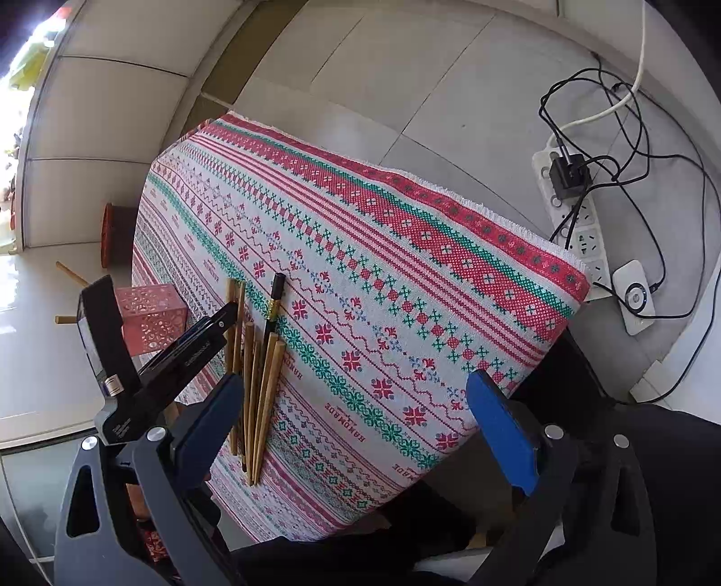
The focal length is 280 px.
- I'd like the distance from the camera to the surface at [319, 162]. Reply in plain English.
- In camera coordinates, the surface at [319, 162] has a depth of 20.3cm.
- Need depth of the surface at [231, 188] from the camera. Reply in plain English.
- The surface at [231, 188] has a depth from the camera of 24.7cm.
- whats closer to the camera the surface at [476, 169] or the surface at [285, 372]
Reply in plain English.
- Weighing the surface at [476, 169] against the surface at [285, 372] for camera distance, the nearer is the surface at [285, 372].
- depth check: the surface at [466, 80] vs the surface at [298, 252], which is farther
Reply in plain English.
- Of the surface at [466, 80] and the surface at [298, 252], the one farther from the camera is the surface at [466, 80].
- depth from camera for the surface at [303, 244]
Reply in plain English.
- The depth of the surface at [303, 244] is 19.9cm.
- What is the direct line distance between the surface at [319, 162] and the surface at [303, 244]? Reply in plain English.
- A string stretched from the surface at [319, 162] to the surface at [303, 244] would measure 7.0cm.
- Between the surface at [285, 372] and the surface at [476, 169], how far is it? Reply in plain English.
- Taking depth into account, the surface at [476, 169] and the surface at [285, 372] are 37.3cm apart.
